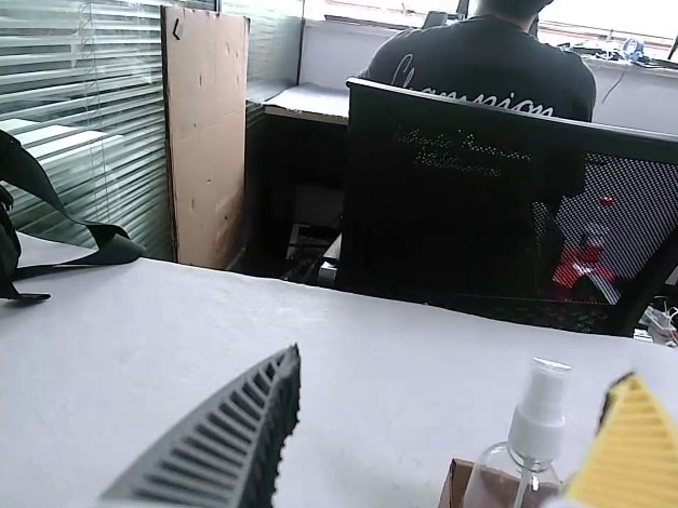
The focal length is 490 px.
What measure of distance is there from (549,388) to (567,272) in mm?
481

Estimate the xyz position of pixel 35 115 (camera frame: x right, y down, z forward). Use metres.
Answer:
(-0.429, -0.196, 0.689)

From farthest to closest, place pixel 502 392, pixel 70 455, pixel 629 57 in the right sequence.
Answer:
pixel 629 57 > pixel 502 392 > pixel 70 455

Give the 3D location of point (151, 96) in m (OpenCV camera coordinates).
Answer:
(-0.370, -0.311, 0.966)

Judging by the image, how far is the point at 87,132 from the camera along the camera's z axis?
0.800 m

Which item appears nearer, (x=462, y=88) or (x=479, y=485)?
(x=479, y=485)

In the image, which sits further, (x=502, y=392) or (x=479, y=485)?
(x=502, y=392)

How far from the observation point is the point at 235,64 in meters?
1.284

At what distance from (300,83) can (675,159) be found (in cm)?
172.8

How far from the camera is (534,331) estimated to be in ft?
1.686

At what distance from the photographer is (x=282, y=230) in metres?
1.997

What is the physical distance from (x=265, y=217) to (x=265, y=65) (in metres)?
0.536

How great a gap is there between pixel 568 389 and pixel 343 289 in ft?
1.288

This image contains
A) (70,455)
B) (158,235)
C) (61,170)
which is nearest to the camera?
(70,455)

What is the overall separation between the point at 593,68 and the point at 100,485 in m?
2.170

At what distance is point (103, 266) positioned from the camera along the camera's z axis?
52.8 centimetres

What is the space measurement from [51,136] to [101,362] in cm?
48.2

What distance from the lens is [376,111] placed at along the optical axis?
568 mm

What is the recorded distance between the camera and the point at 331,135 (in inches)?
72.50

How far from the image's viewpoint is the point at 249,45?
1450 millimetres

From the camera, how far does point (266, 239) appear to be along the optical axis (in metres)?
1.876

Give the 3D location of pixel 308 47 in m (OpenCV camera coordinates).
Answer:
(-0.125, -0.852, 2.011)

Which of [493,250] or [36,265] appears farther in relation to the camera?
[493,250]
